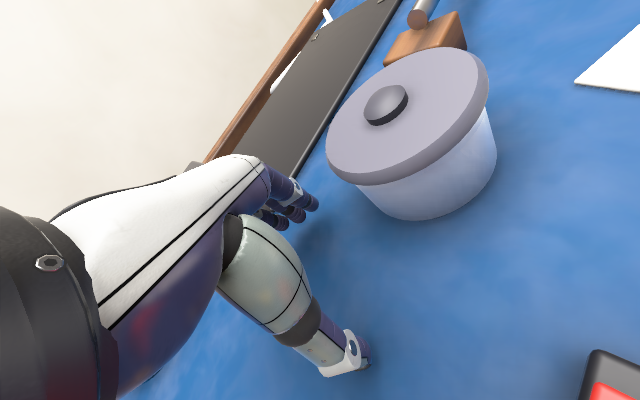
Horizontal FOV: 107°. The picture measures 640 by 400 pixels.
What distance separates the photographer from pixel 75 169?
825 millimetres

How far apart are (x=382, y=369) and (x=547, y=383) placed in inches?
2.76

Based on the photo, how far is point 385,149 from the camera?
0.410 feet

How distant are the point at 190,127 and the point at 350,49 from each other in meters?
0.89

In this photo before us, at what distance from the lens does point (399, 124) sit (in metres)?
0.13

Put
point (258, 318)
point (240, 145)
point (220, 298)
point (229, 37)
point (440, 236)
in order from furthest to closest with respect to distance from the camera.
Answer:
point (229, 37), point (240, 145), point (220, 298), point (440, 236), point (258, 318)

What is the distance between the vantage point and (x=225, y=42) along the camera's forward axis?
1.04 metres

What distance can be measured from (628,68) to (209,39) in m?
1.24

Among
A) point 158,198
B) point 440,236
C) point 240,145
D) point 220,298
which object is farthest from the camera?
point 240,145

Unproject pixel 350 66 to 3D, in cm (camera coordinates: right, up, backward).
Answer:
(4.2, 18.5, -33.0)

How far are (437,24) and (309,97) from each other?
0.674ft

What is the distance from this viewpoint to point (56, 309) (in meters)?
0.04

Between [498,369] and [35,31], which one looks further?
[35,31]

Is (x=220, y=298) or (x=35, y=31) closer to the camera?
(x=220, y=298)

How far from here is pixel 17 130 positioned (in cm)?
73.2

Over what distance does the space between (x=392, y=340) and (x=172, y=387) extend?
0.24 m

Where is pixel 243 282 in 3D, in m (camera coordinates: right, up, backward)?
(-0.025, -0.027, -0.078)

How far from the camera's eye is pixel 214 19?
3.277 ft

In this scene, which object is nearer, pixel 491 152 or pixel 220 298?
pixel 491 152

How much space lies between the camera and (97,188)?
34.18 inches

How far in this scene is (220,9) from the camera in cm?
100.6

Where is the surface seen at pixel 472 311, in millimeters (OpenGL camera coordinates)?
(76, -56, -119)

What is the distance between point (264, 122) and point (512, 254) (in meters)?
0.42
